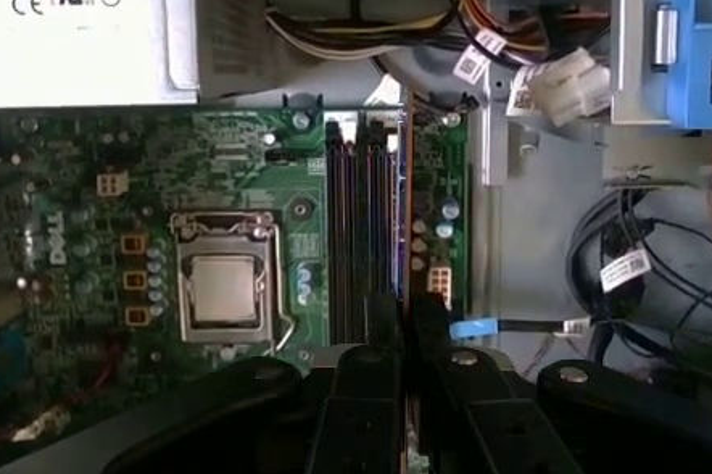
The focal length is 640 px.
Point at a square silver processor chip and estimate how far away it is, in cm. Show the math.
Position in the image: (223, 281)
Edge pixels: (223, 254), (225, 322)
Apparent span = sqrt((225 - 223)^2 + (322 - 254)^2) = 68 px
Physical span: about 3.4 cm
Distance from the camera = focal length * physical span / apparent span = 640 * 3.4 / 68 = 32.0 cm
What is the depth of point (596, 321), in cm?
30.0
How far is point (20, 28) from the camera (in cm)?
16.2
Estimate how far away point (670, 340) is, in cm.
32.0
